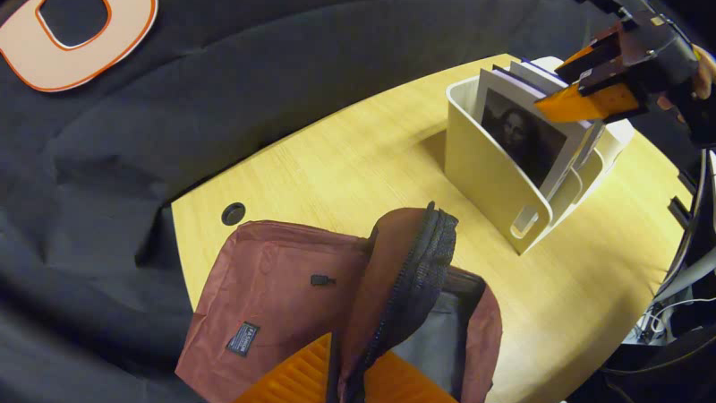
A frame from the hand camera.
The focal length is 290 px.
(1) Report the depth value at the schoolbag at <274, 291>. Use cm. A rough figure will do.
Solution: The depth is 33 cm.
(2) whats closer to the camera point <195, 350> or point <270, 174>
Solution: Going with point <195, 350>.
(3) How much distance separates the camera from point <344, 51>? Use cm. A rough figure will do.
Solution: 50 cm, roughly.
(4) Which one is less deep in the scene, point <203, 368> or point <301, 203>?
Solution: Point <203, 368>.
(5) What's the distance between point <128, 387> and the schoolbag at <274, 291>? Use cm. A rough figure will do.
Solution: I'd say 43 cm.
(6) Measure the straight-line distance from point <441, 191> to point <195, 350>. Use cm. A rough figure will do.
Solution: They're about 49 cm apart.
